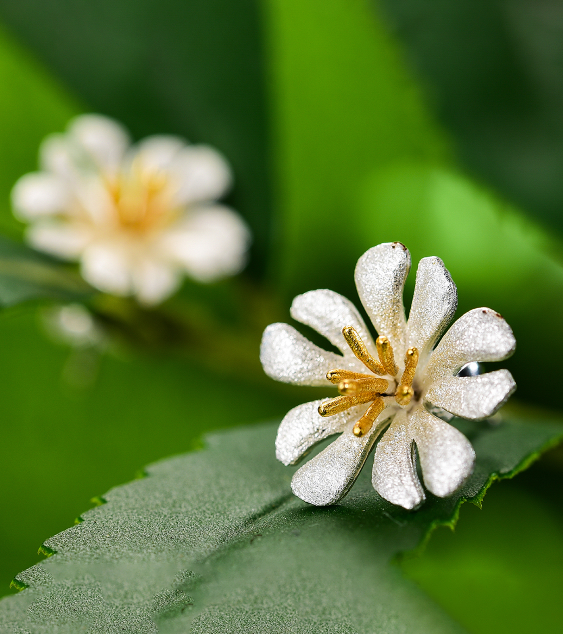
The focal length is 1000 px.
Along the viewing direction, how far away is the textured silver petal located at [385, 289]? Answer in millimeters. 56 mm.
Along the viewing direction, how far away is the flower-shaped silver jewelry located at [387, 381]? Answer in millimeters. 56 mm.
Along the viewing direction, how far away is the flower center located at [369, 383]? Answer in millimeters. 54 mm.
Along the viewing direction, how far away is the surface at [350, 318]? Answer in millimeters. 58 mm.
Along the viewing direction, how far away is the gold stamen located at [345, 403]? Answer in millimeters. 55 mm.
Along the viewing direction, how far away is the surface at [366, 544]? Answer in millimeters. 52 mm.
